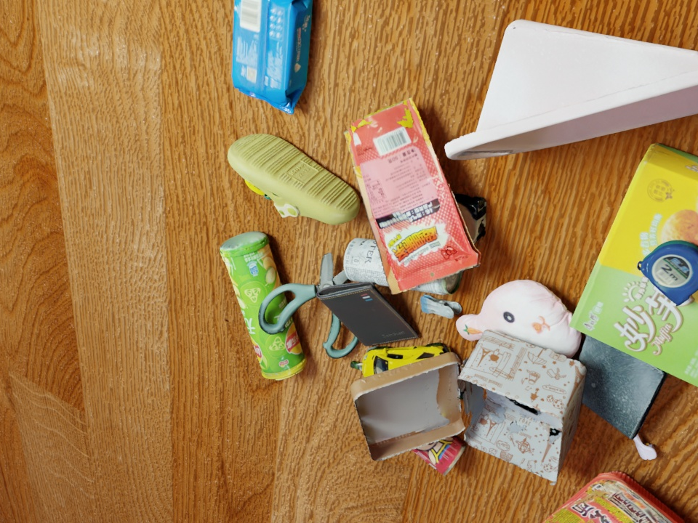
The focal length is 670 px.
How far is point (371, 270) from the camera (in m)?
0.821
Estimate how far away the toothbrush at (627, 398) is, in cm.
79.8
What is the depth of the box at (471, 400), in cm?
81.0
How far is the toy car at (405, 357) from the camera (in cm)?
91.9
